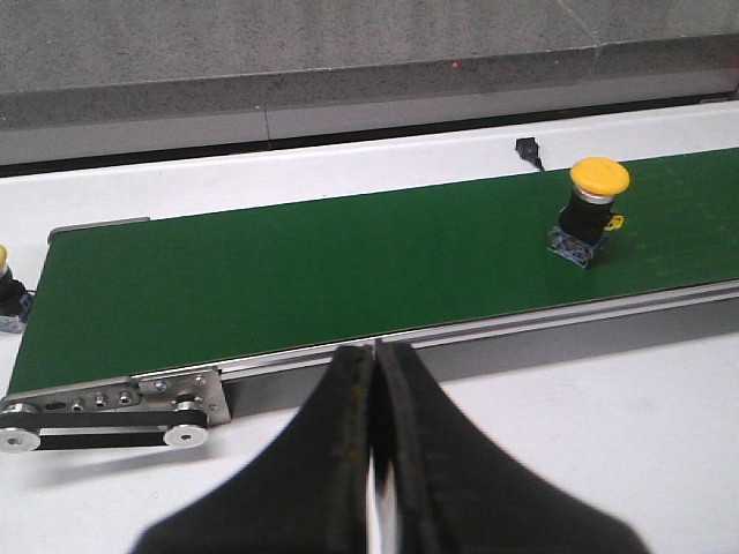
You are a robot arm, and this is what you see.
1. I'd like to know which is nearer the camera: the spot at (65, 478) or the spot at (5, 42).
the spot at (65, 478)
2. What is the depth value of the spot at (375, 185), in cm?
60.2 cm
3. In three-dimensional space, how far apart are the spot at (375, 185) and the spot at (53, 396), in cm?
35.9 cm
